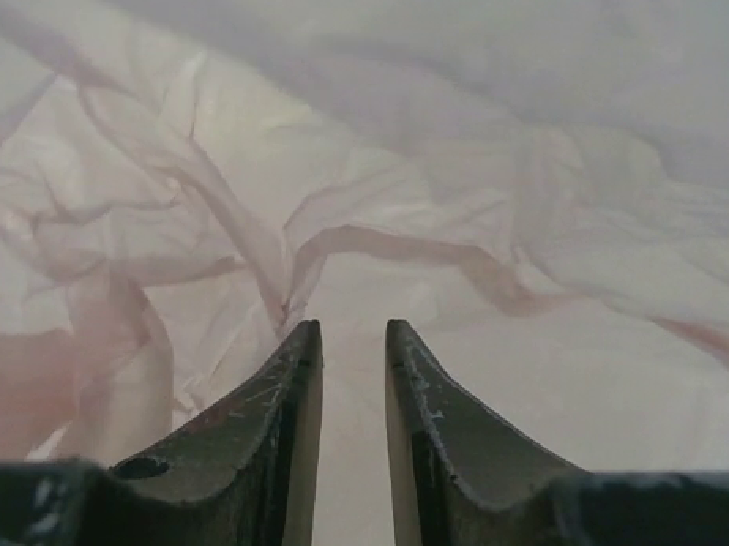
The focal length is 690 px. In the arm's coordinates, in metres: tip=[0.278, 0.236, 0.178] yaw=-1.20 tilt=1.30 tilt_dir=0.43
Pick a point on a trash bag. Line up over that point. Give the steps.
Trash bag: at (665, 128)
Going straight down, the gripper lands at: (438, 439)
Gap right in the picture: about 0.115 m
Gap up in the picture: about 0.139 m
Picture right, in the arm's axes = (cos(yaw), sin(yaw)) = (cos(-1.20), sin(-1.20)) = (0.362, -0.932)
Picture up, in the arm's axes = (-sin(yaw), cos(yaw)) = (0.932, 0.362)
Move = gap right * picture right + gap up * picture up = 0.115 * (0.362, -0.932) + 0.139 * (0.932, 0.362) = (0.171, -0.057) m
Target = tip + move = (0.278, 0.236) + (0.171, -0.057) = (0.449, 0.179) m
Length of the move = sqrt(0.171^2 + (-0.057)^2) = 0.180 m
Lined up to begin with (within 0.02 m)? 0.180 >= 0.02, so no
